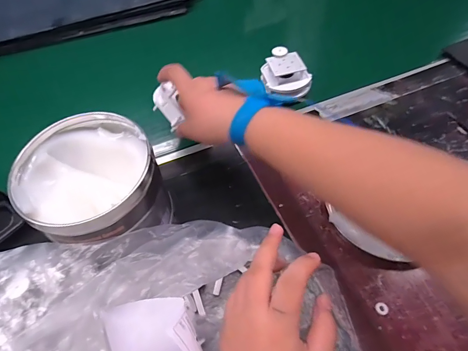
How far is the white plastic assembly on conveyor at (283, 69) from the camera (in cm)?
45.9
